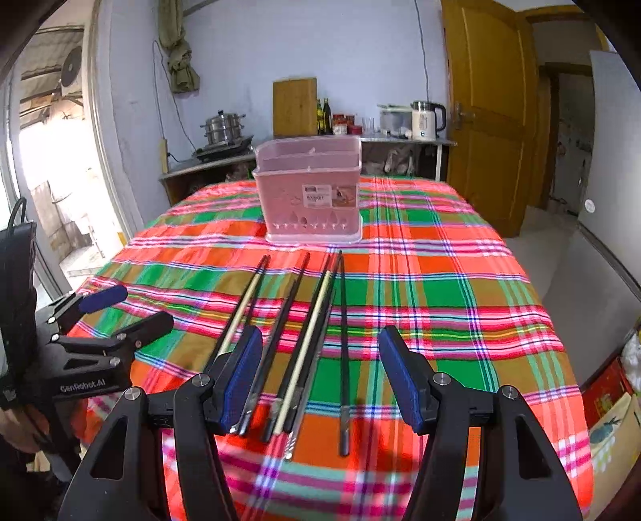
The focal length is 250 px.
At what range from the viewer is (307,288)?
281mm

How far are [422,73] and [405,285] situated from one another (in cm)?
185.6

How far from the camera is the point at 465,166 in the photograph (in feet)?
4.34

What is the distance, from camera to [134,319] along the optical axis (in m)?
0.25

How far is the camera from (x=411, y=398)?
69mm

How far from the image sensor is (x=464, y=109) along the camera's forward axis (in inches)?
43.21

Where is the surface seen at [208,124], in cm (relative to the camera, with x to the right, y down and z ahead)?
(-70.8, -92.8, 126.5)

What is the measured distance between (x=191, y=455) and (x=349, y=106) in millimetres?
1874

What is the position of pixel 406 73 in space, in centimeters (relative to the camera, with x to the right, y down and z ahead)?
(62.8, -140.2, 126.4)

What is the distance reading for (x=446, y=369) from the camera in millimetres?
175

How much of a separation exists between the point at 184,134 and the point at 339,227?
5.877 feet

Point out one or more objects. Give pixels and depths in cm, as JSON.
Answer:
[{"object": "cloth", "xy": [460, 301], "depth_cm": 23.2}, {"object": "basket", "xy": [310, 192], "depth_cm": 31.9}, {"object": "kettle", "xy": [428, 118], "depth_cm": 109.7}, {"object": "chopsticks", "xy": [308, 341], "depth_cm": 21.9}]

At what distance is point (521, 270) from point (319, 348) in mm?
286

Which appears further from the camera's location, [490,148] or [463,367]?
[490,148]

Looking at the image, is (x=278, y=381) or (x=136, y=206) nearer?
(x=278, y=381)

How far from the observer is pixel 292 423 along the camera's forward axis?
157 mm

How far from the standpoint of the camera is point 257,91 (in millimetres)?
1407
